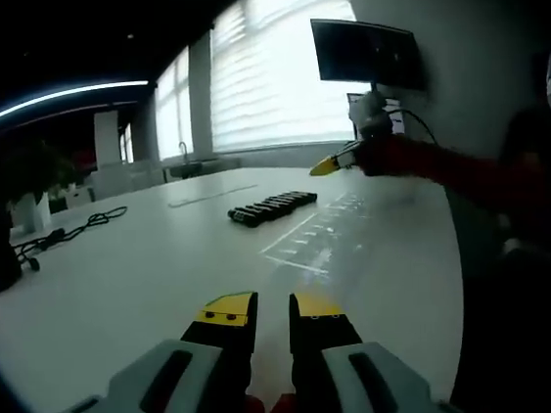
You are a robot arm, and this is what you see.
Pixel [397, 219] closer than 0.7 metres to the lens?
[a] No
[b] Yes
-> [b]
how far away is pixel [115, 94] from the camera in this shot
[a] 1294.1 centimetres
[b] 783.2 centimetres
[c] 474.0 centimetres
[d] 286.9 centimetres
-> [d]
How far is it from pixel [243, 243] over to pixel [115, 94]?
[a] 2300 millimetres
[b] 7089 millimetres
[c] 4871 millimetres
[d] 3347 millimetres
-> [c]
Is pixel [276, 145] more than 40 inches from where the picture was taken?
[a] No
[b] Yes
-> [b]
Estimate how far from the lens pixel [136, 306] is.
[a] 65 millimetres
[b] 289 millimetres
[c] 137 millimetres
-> [c]
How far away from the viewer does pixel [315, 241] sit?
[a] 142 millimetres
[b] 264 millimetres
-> [b]
